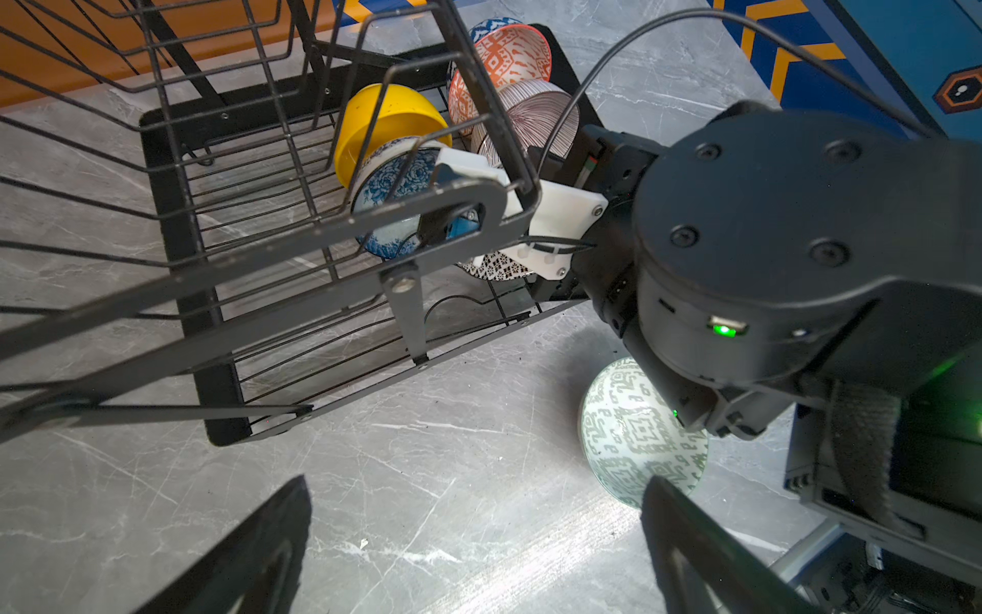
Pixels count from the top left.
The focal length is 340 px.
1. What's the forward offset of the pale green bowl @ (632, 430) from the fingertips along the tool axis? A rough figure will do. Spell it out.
nineteen centimetres
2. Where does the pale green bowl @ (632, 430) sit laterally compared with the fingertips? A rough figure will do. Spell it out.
sixteen centimetres right
